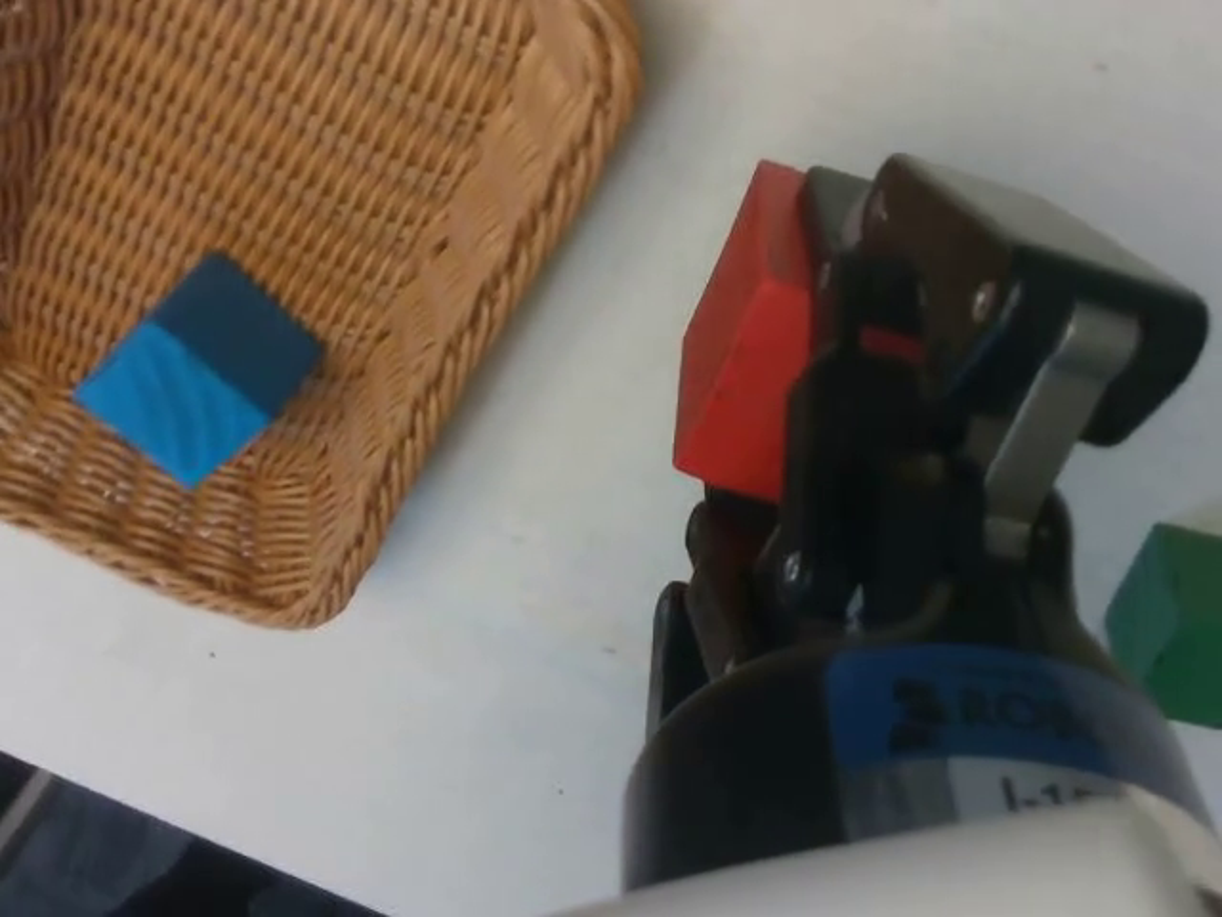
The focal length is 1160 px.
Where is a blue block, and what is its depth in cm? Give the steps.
Position in the image: (214, 363)
Edges: (135, 445), (273, 300)
Apparent size = sqrt((273 - 135)^2 + (445 - 300)^2) = 200 px
True size ≈ 6.7 cm
Distance = focal length * true size / apparent size = 1160 * 6.7 / 200 = 38.9 cm
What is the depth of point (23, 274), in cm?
42.6
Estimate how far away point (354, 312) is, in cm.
41.0
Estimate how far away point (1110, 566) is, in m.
0.434
